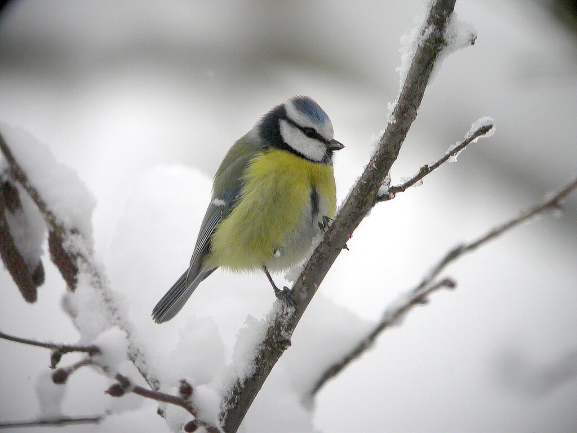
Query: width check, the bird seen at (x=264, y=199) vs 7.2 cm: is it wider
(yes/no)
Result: No.
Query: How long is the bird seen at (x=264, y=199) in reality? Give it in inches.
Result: 4.1 in.
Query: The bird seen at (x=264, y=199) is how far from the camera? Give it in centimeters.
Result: 26.1 cm.
